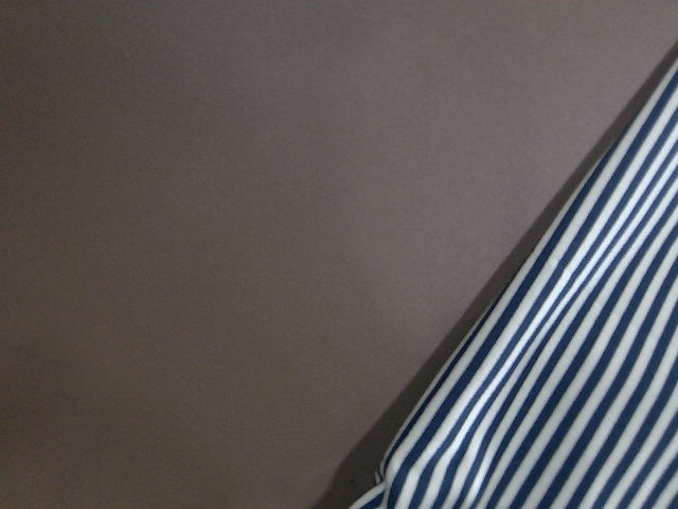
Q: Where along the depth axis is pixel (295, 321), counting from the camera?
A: roughly 15.8 centimeters
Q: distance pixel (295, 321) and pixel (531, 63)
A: roughly 12.1 centimeters
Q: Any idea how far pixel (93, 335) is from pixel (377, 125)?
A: roughly 11.4 centimeters
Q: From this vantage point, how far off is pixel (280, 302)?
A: roughly 15.8 centimeters
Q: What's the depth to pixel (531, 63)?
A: roughly 17.2 centimeters
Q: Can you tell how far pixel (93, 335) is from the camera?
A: roughly 15.4 centimeters
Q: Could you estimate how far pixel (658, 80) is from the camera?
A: roughly 17.4 centimeters
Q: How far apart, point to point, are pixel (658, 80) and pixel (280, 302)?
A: roughly 15.4 centimeters
